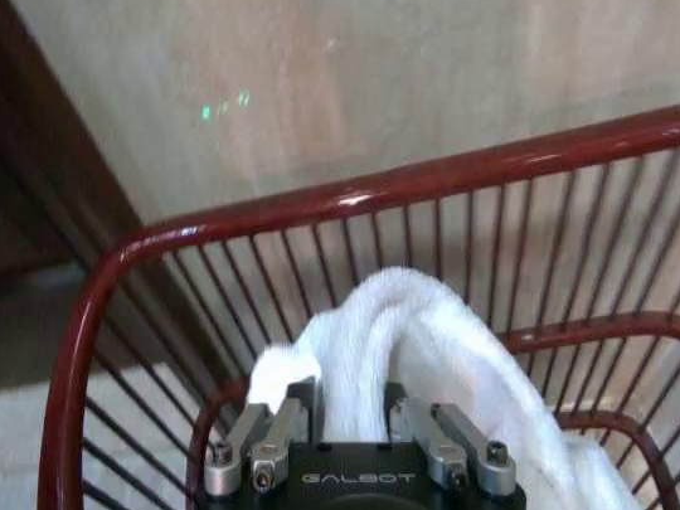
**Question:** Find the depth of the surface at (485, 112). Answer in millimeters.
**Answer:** The camera is 306mm from the surface at (485, 112).

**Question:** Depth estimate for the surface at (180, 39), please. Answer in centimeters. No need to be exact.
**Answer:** The depth is 27cm.

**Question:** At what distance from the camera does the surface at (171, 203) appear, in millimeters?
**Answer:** Approximately 351mm.

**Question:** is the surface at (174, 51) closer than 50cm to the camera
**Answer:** Yep

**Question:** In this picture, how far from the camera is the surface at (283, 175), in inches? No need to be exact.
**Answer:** The surface at (283, 175) sits about 13in away.

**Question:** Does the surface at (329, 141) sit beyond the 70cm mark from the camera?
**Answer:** Nope

